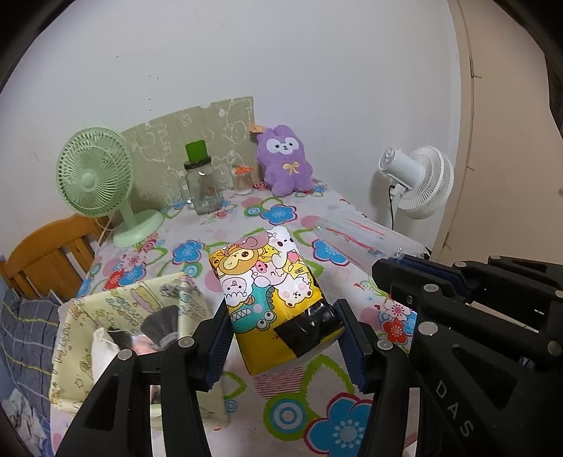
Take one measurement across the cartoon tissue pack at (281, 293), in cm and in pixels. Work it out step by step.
True size: about 4.6 cm
Endpoints: (229, 312), (316, 282)
Apparent size = sqrt((316 - 229)^2 + (312 - 282)^2) = 92 px
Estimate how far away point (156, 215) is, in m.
0.539
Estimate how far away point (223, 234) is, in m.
0.455
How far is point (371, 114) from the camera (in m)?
0.652
